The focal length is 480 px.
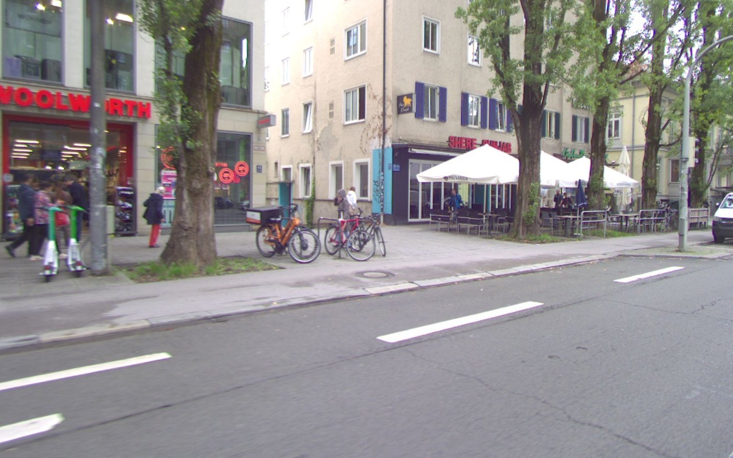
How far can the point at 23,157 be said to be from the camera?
25.9 m

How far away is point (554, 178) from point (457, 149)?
5101 millimetres

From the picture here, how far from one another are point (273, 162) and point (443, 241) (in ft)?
60.1

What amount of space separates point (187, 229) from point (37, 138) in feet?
35.8

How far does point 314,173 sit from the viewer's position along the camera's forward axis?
26752mm

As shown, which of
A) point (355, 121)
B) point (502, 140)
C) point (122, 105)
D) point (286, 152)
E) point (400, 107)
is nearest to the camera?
point (122, 105)

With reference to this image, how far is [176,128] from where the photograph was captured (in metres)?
8.90

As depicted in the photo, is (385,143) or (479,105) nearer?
(385,143)

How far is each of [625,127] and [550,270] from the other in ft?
114

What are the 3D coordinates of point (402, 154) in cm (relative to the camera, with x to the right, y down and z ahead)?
(165, -324, 2150)

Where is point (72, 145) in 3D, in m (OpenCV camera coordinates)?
(-11.51, -3.15, 18.95)

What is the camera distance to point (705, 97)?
26.0 meters

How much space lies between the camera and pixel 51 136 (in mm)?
16577

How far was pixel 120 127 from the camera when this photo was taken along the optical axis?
15.5 m

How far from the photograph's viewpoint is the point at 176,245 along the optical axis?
9439 millimetres

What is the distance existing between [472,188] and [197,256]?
687 inches

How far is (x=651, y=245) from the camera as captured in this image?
15.1 m

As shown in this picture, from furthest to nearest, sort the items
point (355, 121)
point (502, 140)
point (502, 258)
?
point (502, 140)
point (355, 121)
point (502, 258)

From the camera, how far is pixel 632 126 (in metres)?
38.6

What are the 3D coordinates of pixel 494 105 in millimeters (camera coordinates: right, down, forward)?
(6876, -6394, 25319)

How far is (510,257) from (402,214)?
9.91 meters

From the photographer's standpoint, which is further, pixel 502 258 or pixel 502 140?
pixel 502 140

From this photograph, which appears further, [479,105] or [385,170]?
[479,105]
